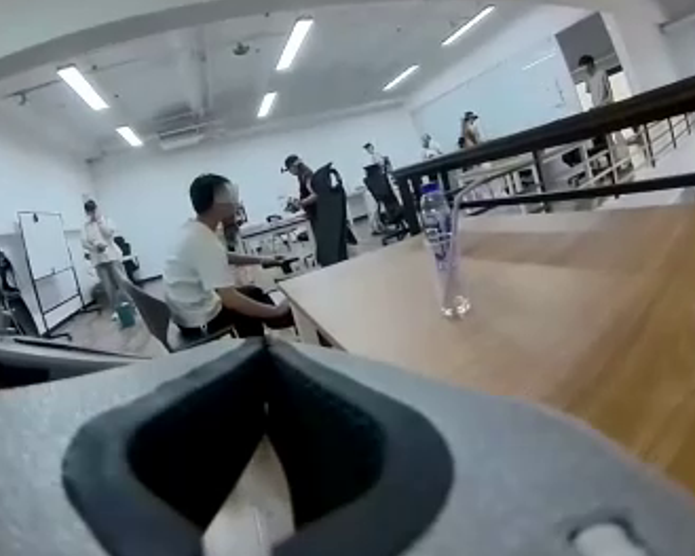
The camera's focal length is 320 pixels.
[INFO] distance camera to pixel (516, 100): 481.6 centimetres
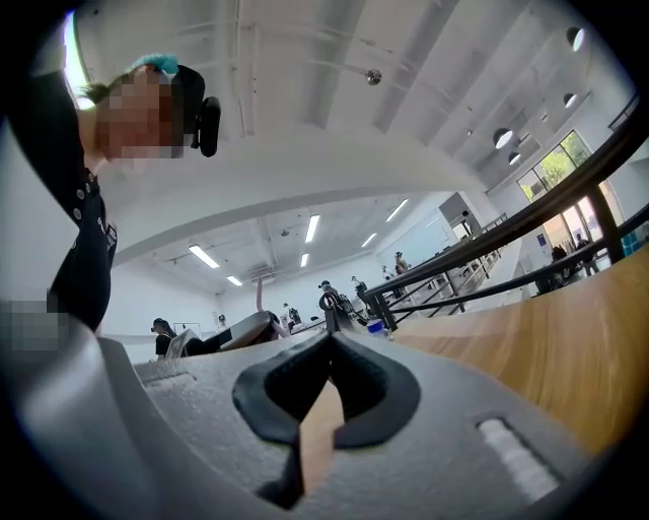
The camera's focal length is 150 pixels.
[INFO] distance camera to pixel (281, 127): 197.3 centimetres
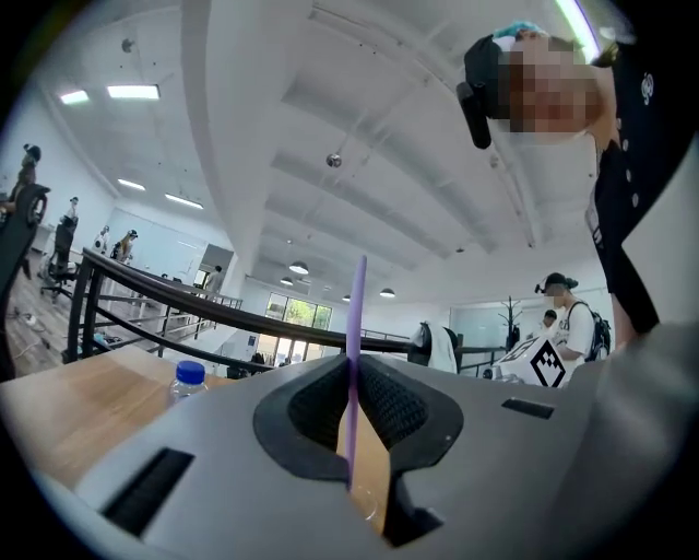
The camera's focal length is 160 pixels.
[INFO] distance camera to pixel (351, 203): 367.9 centimetres
